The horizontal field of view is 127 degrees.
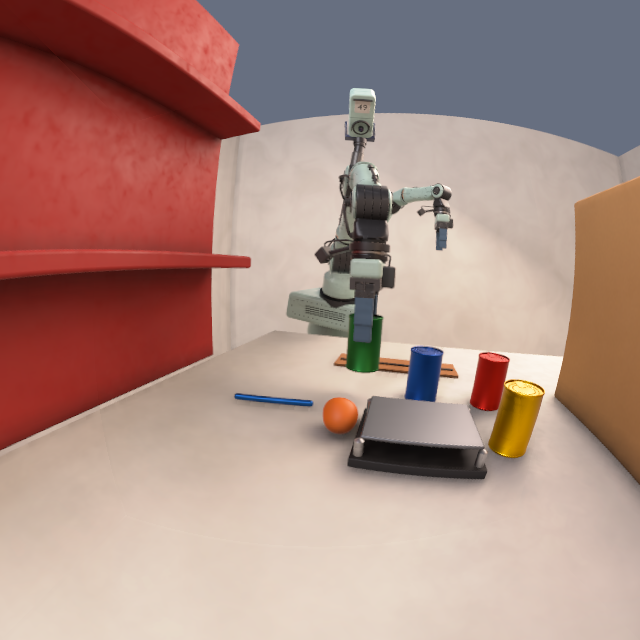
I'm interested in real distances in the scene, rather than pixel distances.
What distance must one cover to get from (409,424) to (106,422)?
17.29 inches

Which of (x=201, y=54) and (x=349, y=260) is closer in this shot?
(x=201, y=54)

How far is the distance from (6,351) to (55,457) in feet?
0.52

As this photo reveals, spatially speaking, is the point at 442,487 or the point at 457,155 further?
the point at 457,155

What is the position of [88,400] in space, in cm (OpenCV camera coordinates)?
(-39.0, 13.6, 36.3)

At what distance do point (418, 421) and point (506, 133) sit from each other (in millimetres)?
3074

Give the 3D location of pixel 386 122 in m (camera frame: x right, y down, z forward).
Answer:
(0.652, -1.936, 2.318)

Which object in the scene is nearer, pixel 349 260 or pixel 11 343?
pixel 11 343

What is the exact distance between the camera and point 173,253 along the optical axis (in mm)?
411

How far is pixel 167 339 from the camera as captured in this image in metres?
0.56

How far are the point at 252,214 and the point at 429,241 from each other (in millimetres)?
1802

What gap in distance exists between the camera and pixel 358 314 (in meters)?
0.46

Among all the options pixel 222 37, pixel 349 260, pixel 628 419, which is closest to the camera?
pixel 628 419

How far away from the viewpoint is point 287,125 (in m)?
2.59

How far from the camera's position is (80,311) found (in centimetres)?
34.8

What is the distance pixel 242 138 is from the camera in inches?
108.09

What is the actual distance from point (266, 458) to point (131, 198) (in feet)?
1.60

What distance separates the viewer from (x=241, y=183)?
283.1 centimetres

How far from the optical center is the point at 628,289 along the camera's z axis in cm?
25.5

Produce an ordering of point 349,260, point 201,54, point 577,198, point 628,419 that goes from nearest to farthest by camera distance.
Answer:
point 628,419
point 201,54
point 349,260
point 577,198

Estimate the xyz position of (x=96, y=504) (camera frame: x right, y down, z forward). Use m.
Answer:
(-0.226, 0.187, 0.187)

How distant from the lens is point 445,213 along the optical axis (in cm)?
99.4

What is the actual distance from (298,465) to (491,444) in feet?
0.87
